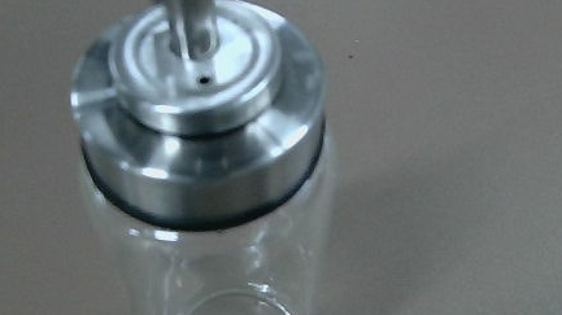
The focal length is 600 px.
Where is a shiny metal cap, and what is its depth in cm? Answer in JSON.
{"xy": [197, 95], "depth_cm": 10.8}
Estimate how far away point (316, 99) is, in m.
0.121
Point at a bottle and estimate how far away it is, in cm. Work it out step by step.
Position in the image: (208, 166)
Edge pixels: (82, 151), (324, 123)
Size in the image = √((324 - 82)² + (151 - 123)²) = 244 px
Physical size ≈ 4.8 cm
Depth = focal length · physical size / size in the image = 600 · 4.8 / 244 = 11.8 cm
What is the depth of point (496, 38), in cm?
36.1
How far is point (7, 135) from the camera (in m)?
0.319
